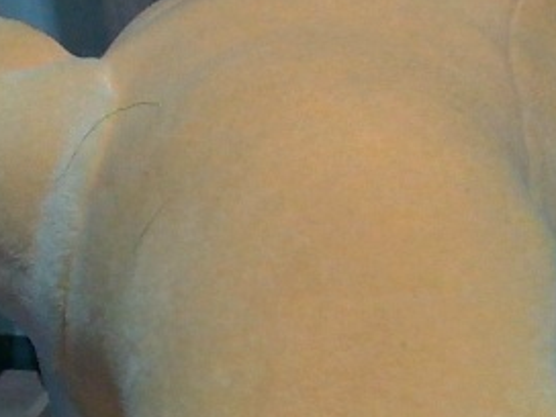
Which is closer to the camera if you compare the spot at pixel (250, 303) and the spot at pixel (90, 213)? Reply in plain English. Of the spot at pixel (250, 303) and the spot at pixel (90, 213), the one in front from the camera's view is the spot at pixel (250, 303).
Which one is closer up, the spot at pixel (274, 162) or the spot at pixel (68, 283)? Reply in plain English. From the camera's viewpoint, the closer of the spot at pixel (274, 162) and the spot at pixel (68, 283) is the spot at pixel (274, 162).
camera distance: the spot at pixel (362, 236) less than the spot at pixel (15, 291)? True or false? true
